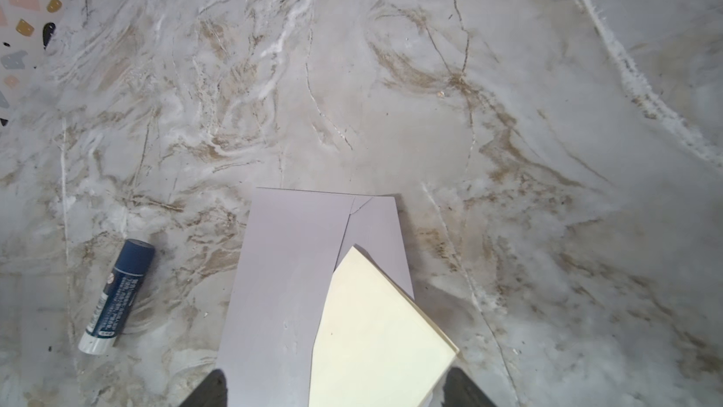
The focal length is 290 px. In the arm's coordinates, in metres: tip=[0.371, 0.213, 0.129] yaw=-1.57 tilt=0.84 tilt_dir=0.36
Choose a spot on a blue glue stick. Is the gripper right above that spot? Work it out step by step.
Blue glue stick: at (123, 283)
Spot straight below the gripper: (392, 350)
Offset right in the picture ≈ -0.238 m
Offset up in the picture ≈ 0.046 m
Picture right, in the arm's axes = (cos(yaw), sin(yaw)) = (cos(-1.57), sin(-1.57)) = (0.001, -1.000)
Picture up, in the arm's axes = (-sin(yaw), cos(yaw)) = (1.000, 0.001)
Move = offset right · picture right + offset up · picture up = -0.238 · (0.001, -1.000) + 0.046 · (1.000, 0.001) = (0.046, 0.238) m
Target = tip + move = (0.371, 0.213) + (0.046, 0.238) = (0.417, 0.451) m
Length of the move = √(0.046² + 0.238²) = 0.242 m
Lined up (within 0.02 m)? 0.242 ≥ 0.02, so no
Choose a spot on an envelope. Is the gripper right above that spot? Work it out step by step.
Envelope: at (303, 227)
Spot straight below the gripper: (392, 350)
Offset right in the picture ≈ -0.068 m
Offset up in the picture ≈ 0.083 m
Picture right, in the arm's axes = (cos(yaw), sin(yaw)) = (cos(-1.57), sin(-1.57)) = (0.001, -1.000)
Picture up, in the arm's axes = (-sin(yaw), cos(yaw)) = (1.000, 0.001)
Move = offset right · picture right + offset up · picture up = -0.068 · (0.001, -1.000) + 0.083 · (1.000, 0.001) = (0.083, 0.068) m
Target = tip + move = (0.371, 0.213) + (0.083, 0.068) = (0.454, 0.281) m
Length of the move = √(0.083² + 0.068²) = 0.107 m
Lined up (within 0.02 m)? 0.107 ≥ 0.02, so no
